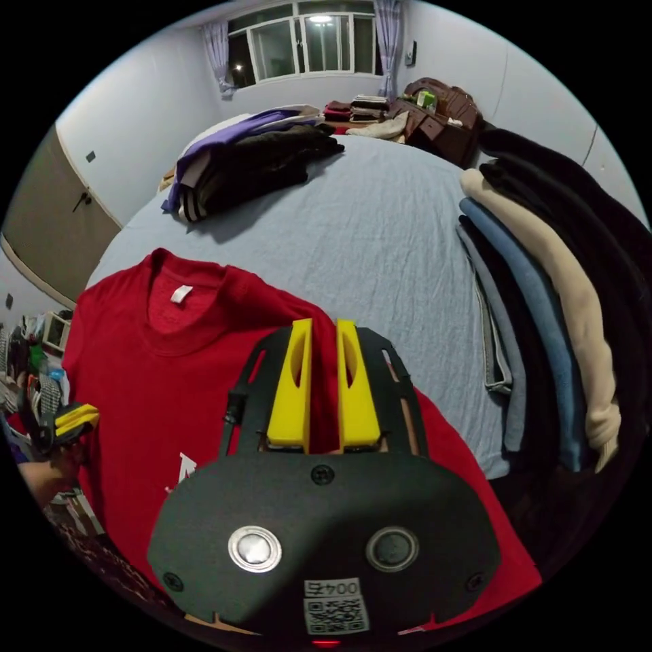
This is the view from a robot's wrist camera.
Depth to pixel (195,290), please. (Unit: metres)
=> Roughly 0.192 metres.
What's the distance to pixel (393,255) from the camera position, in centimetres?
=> Roughly 20.1 centimetres from the viewpoint.
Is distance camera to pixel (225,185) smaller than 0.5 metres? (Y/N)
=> Y
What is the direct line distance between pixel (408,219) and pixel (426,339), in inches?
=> 6.8 inches or so.
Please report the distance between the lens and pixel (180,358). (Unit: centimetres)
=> I'd say 16.5 centimetres.
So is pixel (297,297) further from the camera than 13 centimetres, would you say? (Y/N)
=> Y
